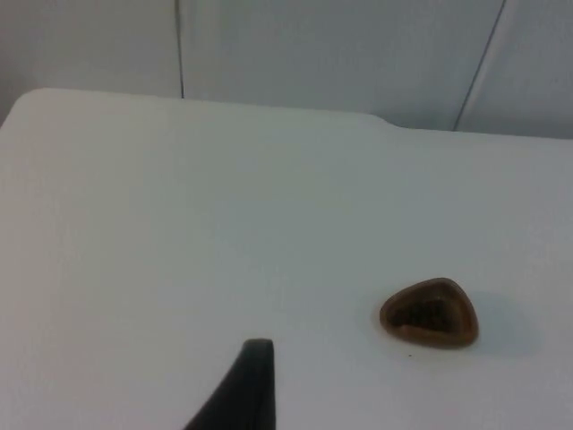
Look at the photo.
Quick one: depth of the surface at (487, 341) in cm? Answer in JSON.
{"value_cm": 54.4}
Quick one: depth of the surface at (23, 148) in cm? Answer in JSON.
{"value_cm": 66.6}
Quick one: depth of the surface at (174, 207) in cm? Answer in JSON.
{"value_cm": 62.6}
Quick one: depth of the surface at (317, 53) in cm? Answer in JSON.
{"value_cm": 71.0}
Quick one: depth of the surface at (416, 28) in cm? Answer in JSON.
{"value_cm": 68.2}
